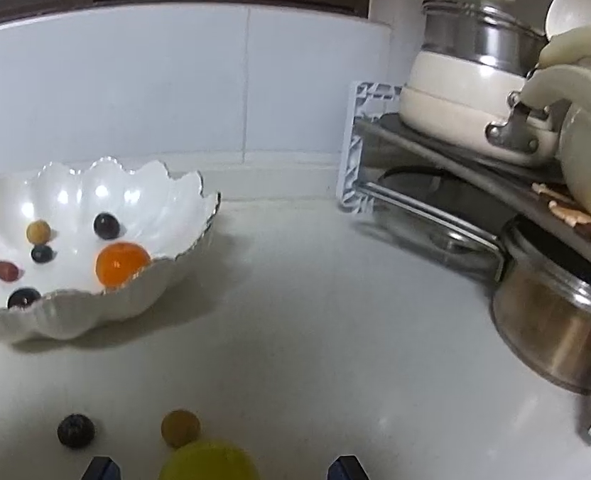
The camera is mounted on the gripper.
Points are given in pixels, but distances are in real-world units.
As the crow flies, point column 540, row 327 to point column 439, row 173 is 314 mm.
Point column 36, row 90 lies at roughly 419 mm from the camera.
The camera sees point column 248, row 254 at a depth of 428 mm.
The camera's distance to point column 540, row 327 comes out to 315 mm.
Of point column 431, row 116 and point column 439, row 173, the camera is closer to point column 431, row 116.
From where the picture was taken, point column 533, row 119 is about 354 mm away.
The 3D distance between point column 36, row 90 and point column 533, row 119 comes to 508 mm.
